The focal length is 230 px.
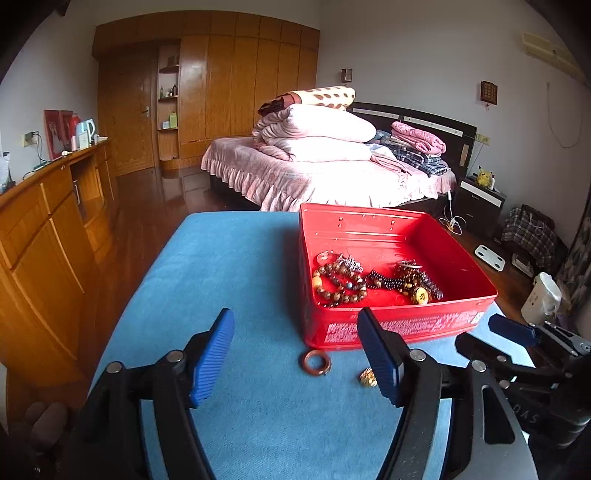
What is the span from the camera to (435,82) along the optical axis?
1.665 metres

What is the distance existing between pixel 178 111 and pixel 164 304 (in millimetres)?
3227

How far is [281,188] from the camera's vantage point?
1.068 metres

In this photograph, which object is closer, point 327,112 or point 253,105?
point 327,112

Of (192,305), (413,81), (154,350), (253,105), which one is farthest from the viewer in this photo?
(253,105)

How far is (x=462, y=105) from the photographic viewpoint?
5.049 feet

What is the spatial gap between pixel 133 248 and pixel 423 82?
328.2 cm

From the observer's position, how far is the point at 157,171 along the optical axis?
2.808m

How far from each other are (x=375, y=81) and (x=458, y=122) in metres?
1.300

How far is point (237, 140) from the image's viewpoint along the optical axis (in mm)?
1885

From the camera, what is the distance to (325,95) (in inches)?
40.41

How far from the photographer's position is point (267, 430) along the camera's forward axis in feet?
0.478

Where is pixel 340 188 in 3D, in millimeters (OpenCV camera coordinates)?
(211, -293, 1026)

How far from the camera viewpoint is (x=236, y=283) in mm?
296

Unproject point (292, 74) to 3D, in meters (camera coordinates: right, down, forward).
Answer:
(-0.049, -2.865, 2.862)

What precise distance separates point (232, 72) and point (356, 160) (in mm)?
2612

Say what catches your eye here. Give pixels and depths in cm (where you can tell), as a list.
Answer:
- shallow red rectangular tin (406,325): 20.1 cm
- brown wooden ring (316,362)
- small gold ornament (368,376)

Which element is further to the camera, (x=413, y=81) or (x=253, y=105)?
(x=253, y=105)
